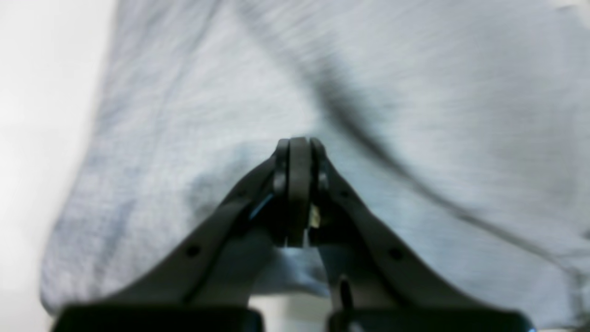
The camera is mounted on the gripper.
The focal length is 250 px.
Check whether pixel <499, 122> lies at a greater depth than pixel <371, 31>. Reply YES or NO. YES
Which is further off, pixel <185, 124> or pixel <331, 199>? pixel <185, 124>
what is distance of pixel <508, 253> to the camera around 210 mm
